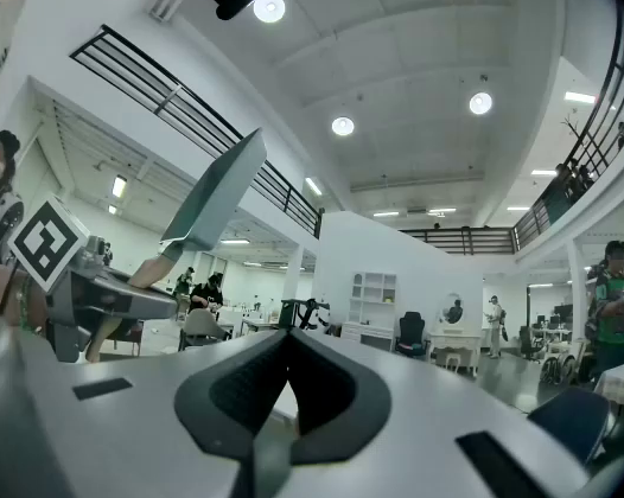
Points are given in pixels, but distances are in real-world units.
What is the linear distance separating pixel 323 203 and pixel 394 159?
3472mm

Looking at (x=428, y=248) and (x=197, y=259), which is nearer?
(x=428, y=248)

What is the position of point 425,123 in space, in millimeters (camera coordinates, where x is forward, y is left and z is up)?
(4035, -3317, 3503)

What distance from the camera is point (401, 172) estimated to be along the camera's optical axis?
20.024 feet

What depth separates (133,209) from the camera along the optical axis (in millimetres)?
3694

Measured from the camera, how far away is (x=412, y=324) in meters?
3.25

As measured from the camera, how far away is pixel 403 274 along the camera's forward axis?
12.295ft

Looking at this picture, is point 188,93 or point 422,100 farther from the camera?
point 422,100

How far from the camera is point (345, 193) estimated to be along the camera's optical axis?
708.9 cm

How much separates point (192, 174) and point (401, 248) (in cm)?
439.3

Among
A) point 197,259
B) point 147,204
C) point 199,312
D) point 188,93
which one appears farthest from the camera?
point 197,259

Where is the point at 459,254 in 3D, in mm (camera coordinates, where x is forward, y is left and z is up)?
(4559, -4389, -190)

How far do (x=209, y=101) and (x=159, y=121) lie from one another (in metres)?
1.44

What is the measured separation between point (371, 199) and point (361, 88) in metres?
4.90

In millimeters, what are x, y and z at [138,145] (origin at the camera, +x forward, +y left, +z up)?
(1508, 2280, 1380)

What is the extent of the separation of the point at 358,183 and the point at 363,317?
5515 millimetres

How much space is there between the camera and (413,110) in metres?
3.79

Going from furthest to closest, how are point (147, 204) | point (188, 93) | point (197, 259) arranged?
point (197, 259), point (147, 204), point (188, 93)

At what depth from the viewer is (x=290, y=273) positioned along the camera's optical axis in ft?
13.51

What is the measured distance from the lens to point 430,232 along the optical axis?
512.8cm

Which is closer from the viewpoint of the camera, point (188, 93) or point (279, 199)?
point (188, 93)

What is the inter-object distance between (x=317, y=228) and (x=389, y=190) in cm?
394.0

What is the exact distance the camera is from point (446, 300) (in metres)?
3.21
